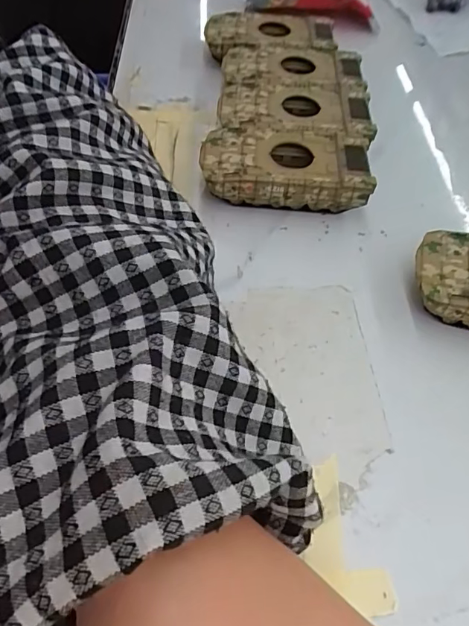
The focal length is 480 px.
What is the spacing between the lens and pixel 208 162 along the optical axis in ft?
0.894

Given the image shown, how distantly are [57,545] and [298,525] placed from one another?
0.073 metres

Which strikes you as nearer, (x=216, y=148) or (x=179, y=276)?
(x=179, y=276)

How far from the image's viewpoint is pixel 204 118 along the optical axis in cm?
32.7

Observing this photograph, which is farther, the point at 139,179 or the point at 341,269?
the point at 341,269

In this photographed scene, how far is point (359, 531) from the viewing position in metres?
0.186

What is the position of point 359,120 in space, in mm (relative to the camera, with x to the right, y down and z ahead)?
(78, -120, 298)

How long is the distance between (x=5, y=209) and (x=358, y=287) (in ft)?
0.562

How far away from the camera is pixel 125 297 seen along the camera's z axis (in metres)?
0.150

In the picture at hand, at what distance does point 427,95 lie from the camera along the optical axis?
48.8cm

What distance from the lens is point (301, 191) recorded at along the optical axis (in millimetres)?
267

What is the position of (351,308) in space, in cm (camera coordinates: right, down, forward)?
(6.0, -0.2, 24.6)

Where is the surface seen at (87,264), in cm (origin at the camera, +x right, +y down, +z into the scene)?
(-4.6, -1.5, 15.1)

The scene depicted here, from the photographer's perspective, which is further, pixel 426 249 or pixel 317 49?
pixel 317 49

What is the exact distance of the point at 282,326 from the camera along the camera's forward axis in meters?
0.236

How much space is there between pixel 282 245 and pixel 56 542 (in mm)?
200

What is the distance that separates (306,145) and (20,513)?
0.248 meters

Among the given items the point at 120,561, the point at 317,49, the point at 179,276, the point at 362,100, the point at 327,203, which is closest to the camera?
the point at 120,561

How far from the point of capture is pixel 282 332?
0.234 m

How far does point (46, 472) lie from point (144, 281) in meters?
0.063

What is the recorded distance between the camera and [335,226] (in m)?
0.280

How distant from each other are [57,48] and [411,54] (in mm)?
318

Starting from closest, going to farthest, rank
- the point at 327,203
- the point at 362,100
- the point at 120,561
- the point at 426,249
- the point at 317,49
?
1. the point at 120,561
2. the point at 426,249
3. the point at 327,203
4. the point at 362,100
5. the point at 317,49
